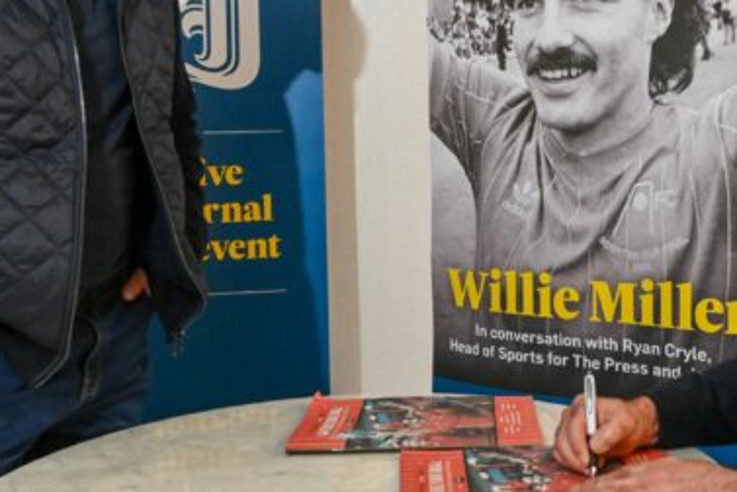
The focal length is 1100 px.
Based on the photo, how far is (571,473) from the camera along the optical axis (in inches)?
58.0

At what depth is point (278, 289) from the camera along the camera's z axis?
297 cm

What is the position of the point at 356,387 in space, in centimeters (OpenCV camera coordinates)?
(-3, 44, 352)

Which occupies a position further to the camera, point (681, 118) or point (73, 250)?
point (681, 118)

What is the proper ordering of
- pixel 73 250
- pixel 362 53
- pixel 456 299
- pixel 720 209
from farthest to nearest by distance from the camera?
pixel 362 53, pixel 456 299, pixel 720 209, pixel 73 250

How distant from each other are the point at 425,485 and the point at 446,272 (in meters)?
1.37

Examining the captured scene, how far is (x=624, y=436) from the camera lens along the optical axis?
1522 mm

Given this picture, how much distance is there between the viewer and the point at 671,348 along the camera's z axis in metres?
2.44

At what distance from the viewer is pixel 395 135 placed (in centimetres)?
348

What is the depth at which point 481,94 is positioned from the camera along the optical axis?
264 centimetres

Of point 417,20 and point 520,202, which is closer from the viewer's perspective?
point 520,202

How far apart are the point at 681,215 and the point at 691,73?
317mm

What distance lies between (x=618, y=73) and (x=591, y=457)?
1182mm

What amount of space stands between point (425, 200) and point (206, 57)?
933 millimetres

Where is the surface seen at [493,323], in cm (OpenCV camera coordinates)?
(31, 19, 270)

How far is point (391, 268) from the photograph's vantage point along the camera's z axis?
139 inches

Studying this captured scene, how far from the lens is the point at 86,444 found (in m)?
1.70

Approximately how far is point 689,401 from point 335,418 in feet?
1.80

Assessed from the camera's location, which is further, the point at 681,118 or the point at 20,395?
the point at 681,118

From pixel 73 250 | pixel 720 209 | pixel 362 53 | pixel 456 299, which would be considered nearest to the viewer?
pixel 73 250

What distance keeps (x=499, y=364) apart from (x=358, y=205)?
95 cm

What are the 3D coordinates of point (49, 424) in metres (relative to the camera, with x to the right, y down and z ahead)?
(-0.45, 0.25, 1.67)

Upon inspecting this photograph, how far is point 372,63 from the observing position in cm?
342
